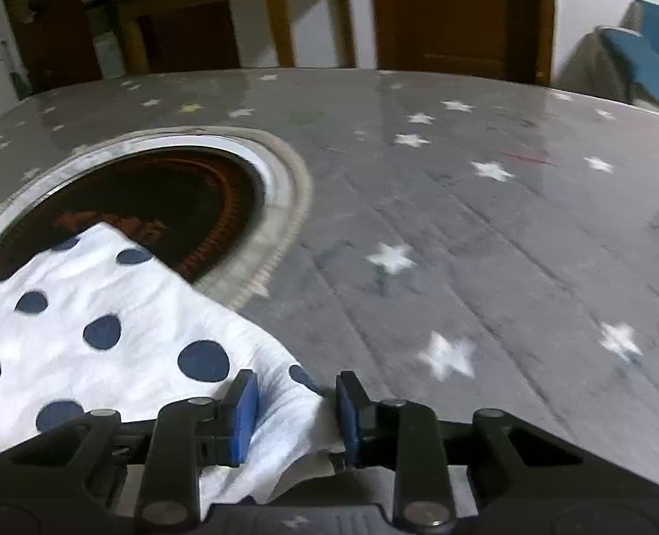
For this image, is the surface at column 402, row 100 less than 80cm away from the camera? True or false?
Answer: True
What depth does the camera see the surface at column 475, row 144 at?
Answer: 33.6cm
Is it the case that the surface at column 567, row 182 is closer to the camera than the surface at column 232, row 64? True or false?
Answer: True
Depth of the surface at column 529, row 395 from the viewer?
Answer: 17.0cm
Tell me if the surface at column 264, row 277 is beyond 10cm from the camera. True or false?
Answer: True
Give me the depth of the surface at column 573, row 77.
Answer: 170.9cm
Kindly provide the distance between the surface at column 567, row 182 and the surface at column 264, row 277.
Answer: 22.7cm
